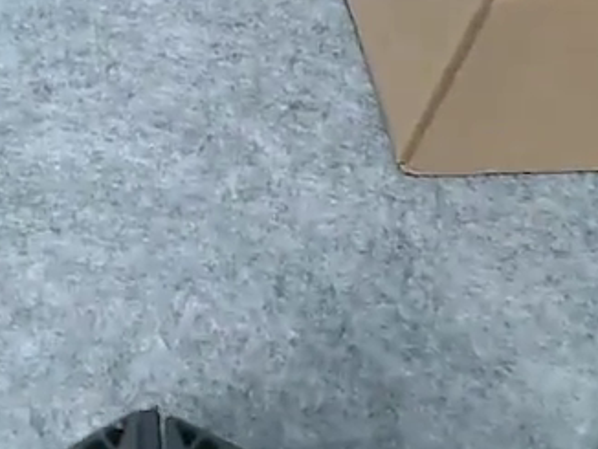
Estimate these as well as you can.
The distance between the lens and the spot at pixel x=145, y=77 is 8.1 inches.
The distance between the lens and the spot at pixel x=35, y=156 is 7.4 inches.
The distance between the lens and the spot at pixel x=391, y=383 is 7.0 inches.
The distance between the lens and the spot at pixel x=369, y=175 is 8.1 inches.
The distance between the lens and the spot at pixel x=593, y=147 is 8.5 inches.
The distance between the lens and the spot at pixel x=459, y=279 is 7.7 inches.
